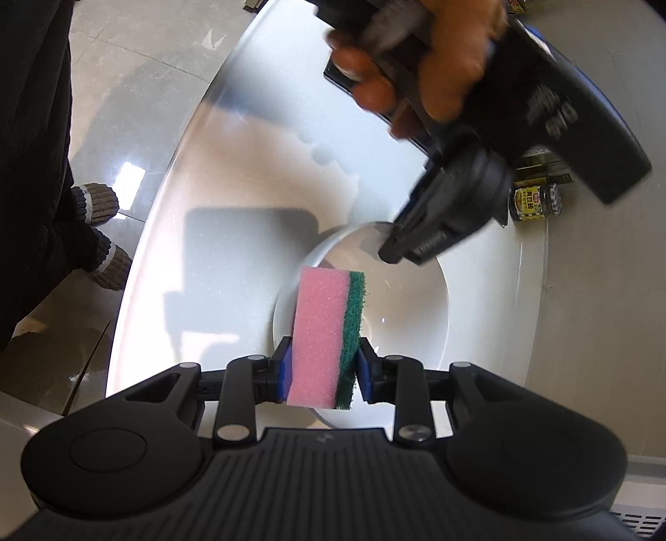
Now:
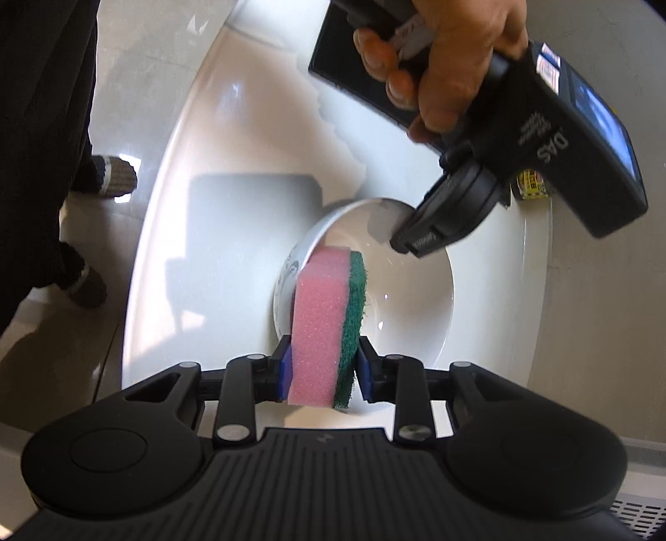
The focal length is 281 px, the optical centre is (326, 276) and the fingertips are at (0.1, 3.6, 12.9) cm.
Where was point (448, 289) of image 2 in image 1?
[444, 302]
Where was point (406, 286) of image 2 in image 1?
[403, 304]
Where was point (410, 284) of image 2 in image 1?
[407, 301]
